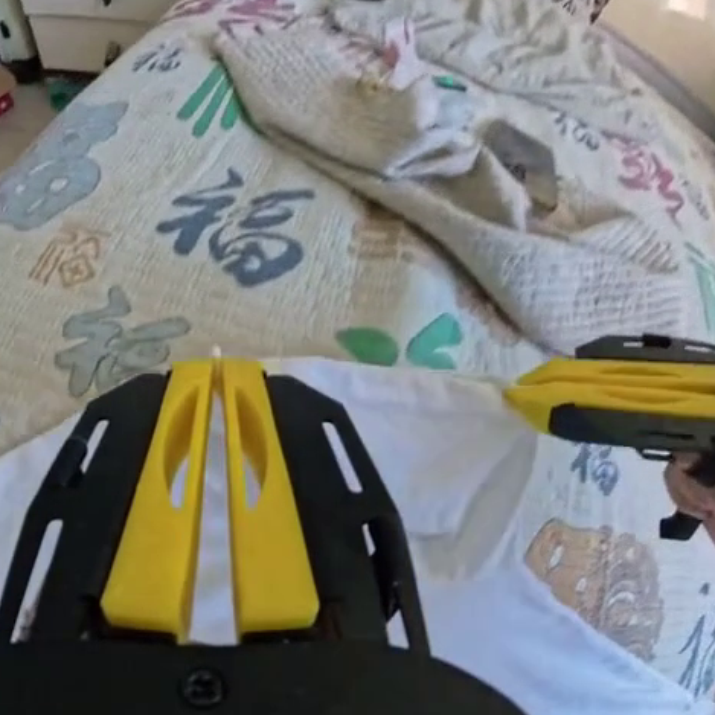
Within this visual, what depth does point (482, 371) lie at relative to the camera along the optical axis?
373 mm

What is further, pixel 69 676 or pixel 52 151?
pixel 52 151

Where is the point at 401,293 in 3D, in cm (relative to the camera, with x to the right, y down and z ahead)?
(3.8, -5.3, 36.1)

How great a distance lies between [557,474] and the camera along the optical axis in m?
0.361

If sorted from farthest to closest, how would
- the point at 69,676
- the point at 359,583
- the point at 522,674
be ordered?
the point at 522,674 > the point at 359,583 > the point at 69,676

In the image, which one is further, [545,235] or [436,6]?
[436,6]

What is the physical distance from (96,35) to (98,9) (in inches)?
3.65

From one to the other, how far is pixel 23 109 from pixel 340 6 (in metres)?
1.124

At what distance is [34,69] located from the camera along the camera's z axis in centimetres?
93.6

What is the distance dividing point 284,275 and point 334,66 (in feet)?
0.958

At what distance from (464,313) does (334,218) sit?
0.471 feet

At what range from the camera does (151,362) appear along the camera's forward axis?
27.8cm

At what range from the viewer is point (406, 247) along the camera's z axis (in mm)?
383

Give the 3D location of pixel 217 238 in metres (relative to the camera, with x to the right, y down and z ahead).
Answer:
(-0.114, -0.101, 0.338)

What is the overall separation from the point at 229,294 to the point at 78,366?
5.05 inches

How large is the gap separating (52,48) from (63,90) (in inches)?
5.99

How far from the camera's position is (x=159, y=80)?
40.0 centimetres

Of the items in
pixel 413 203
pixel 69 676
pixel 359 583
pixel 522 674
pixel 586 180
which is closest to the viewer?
pixel 69 676

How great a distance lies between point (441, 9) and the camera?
628 millimetres

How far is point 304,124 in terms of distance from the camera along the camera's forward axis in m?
0.398

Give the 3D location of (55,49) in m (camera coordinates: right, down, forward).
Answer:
(-0.806, -0.935, 0.835)

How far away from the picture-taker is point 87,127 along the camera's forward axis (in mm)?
347
